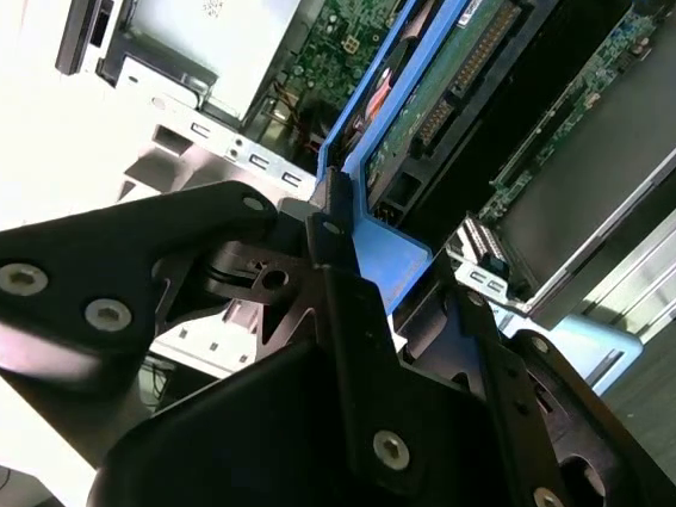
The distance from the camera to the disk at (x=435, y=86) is 129 mm.
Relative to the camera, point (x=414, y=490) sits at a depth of 63 mm.
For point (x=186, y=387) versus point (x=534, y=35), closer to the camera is point (x=534, y=35).
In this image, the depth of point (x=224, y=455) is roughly 61 mm.
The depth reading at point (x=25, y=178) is 474 mm.
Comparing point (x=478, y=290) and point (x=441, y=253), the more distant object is point (x=478, y=290).
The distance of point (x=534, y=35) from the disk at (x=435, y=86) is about 27 mm.
